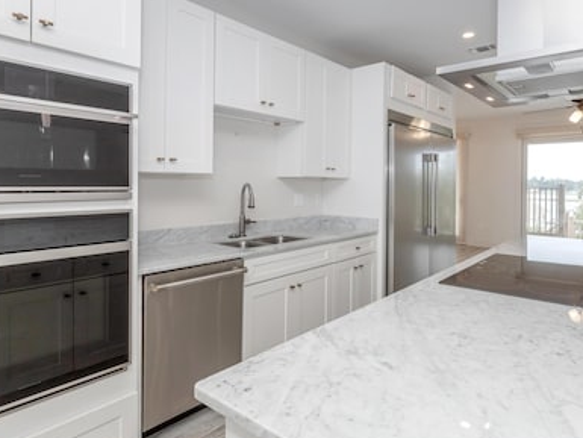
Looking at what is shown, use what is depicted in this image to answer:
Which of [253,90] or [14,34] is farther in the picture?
[253,90]

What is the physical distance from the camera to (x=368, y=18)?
9.98ft

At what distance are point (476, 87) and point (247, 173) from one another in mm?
1835

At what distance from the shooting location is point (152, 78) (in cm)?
211

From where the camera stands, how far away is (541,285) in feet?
5.18

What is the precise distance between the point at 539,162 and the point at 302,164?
18.3ft

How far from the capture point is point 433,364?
2.92 ft

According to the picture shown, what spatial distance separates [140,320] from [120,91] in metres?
1.03

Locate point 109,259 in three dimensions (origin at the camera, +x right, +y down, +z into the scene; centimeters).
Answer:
(-76, 17, 169)

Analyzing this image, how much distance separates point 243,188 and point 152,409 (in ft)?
5.24

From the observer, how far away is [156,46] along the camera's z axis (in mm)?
2118

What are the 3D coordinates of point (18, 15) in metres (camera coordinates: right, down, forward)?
(-0.97, -0.72, 1.39)

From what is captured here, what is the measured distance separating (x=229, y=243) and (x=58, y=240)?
141 cm

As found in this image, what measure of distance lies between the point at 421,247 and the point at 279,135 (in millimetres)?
1728

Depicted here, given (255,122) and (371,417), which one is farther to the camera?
(255,122)

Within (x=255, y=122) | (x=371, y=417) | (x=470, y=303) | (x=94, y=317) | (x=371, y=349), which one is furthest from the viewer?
(x=255, y=122)

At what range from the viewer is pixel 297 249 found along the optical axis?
8.88 ft

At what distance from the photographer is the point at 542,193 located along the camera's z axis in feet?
22.3

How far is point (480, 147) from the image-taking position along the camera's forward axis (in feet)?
24.2

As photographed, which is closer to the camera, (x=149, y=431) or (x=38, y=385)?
(x=38, y=385)

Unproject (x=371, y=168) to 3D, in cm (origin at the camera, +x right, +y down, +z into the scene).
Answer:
(69, -44, 343)

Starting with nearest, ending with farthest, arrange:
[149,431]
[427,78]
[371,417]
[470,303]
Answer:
[371,417] → [470,303] → [149,431] → [427,78]

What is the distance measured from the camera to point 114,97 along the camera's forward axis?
1672 mm
